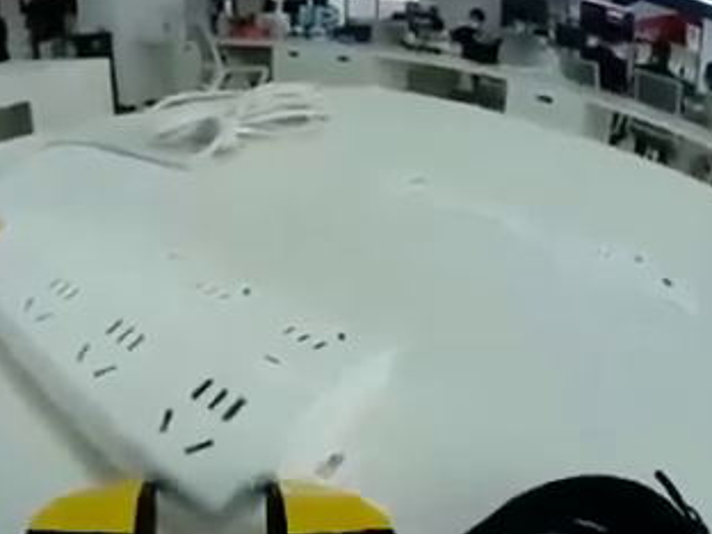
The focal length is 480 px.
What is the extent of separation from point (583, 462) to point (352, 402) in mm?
93

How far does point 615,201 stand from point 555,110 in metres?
1.821

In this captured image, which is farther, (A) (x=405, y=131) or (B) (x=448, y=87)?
(B) (x=448, y=87)

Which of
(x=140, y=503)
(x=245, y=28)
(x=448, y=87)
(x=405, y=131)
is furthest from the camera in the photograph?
(x=245, y=28)

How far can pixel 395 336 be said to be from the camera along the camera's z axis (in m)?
0.214

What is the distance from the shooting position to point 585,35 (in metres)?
4.108

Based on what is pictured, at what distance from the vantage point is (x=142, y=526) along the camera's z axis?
0.076 metres

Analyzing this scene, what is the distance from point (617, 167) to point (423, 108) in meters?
0.356

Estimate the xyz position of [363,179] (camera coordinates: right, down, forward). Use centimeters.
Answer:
(0.8, -7.4, 40.7)

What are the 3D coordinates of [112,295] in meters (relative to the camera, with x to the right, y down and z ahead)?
(-0.098, 0.012, 0.177)

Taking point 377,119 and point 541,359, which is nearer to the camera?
point 541,359

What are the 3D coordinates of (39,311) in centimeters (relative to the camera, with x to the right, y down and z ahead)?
(-12.7, 1.8, 16.5)

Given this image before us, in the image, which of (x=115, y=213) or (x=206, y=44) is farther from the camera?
(x=206, y=44)

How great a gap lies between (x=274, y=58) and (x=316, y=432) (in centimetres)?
309.8

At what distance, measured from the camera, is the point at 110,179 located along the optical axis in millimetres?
366

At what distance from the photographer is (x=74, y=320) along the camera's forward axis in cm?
16.2

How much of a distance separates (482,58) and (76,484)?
10.255 feet

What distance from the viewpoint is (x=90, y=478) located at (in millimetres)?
126

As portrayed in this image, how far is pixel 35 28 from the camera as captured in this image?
3780 mm

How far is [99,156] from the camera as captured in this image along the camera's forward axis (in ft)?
1.426

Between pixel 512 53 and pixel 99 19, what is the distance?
3669 millimetres

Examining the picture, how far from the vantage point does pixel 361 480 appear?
0.475 ft

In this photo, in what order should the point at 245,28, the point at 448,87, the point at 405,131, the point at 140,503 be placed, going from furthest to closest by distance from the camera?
1. the point at 245,28
2. the point at 448,87
3. the point at 405,131
4. the point at 140,503
